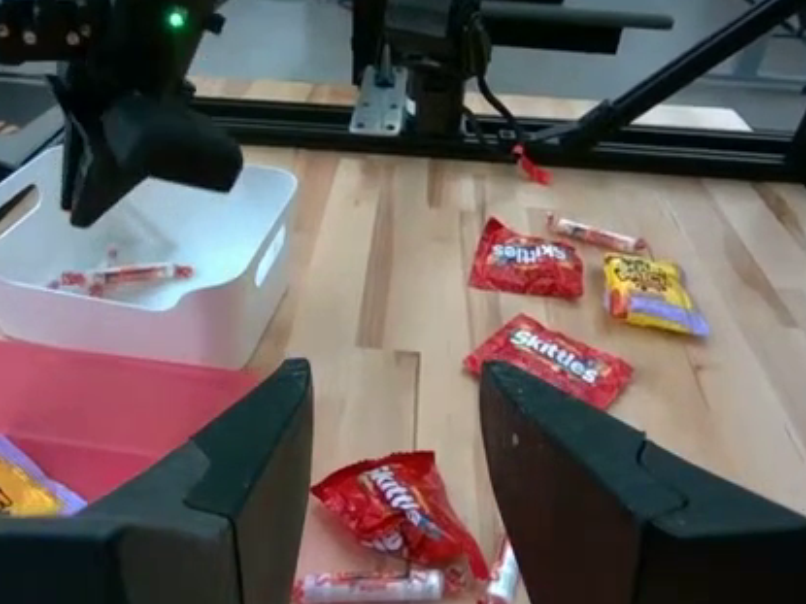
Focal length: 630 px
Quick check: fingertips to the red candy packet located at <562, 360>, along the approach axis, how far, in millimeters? 264 millimeters
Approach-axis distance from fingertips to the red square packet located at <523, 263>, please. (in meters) 0.354 meters
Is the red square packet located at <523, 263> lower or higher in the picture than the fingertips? higher
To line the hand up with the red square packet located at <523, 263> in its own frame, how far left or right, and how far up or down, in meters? right 0.126 meters and down 0.098 meters
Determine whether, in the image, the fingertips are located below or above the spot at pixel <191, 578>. above
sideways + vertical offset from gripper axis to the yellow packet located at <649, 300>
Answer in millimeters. right 204 millimeters and down 110 millimeters
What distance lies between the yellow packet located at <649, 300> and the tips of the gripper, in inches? 15.3 inches
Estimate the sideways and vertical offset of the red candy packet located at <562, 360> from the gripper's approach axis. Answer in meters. right 0.130 meters and down 0.133 meters
